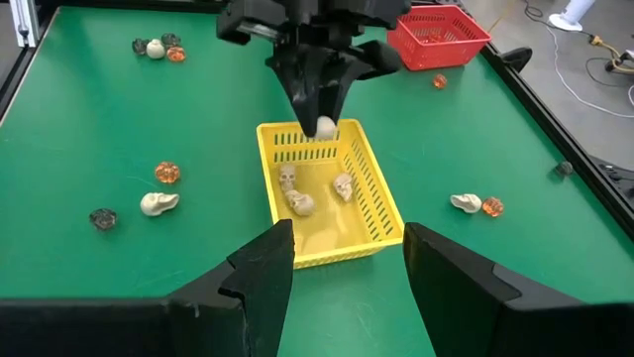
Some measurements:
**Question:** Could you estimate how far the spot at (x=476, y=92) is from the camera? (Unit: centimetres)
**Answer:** 54.0

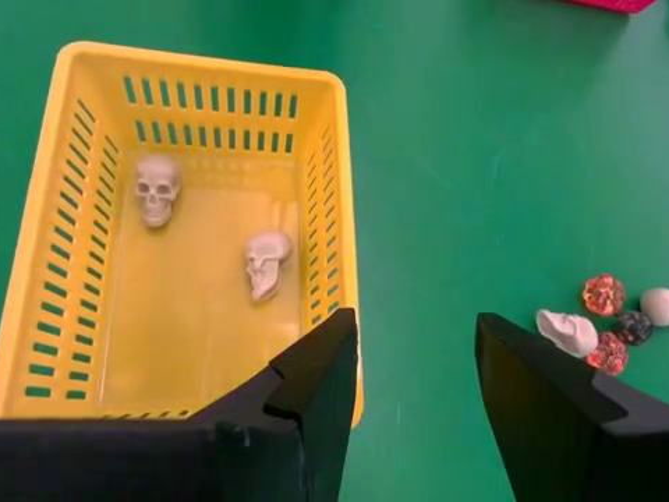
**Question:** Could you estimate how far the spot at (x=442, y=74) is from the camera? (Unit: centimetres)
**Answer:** 30.0

